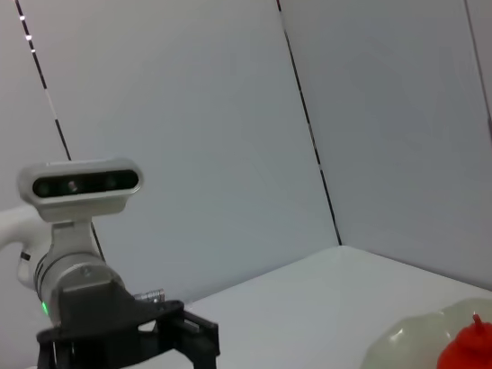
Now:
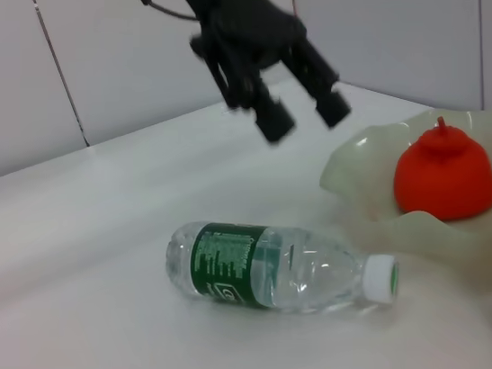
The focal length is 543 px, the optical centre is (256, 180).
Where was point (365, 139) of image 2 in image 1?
[401, 331]
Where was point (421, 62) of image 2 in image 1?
[453, 239]
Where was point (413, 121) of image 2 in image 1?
[449, 310]
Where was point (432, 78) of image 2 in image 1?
[467, 255]
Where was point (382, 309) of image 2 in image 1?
out of view
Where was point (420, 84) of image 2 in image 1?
[456, 260]
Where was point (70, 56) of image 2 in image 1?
[111, 240]
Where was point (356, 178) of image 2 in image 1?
out of view
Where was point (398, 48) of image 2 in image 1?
[428, 224]
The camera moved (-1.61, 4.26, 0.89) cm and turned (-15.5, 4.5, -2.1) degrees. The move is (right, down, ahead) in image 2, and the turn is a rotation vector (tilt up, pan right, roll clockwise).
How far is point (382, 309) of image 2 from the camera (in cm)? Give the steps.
Same point in image 1: out of view, so can't triangulate
Depth ~ 40.0 cm
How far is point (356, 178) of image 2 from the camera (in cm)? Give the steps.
Same point in image 1: out of view, so can't triangulate
Depth ~ 51.7 cm
